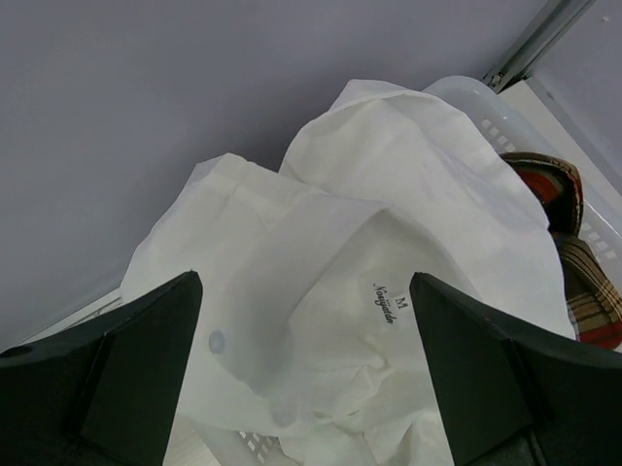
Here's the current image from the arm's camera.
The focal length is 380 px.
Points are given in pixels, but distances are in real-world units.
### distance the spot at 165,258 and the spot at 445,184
16.9 cm

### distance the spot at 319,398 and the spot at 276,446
5.3 cm

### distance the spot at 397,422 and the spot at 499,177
16.8 cm

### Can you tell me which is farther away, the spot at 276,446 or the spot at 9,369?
The spot at 276,446

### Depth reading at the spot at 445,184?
23.5 cm

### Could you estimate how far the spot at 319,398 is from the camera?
22.2 cm

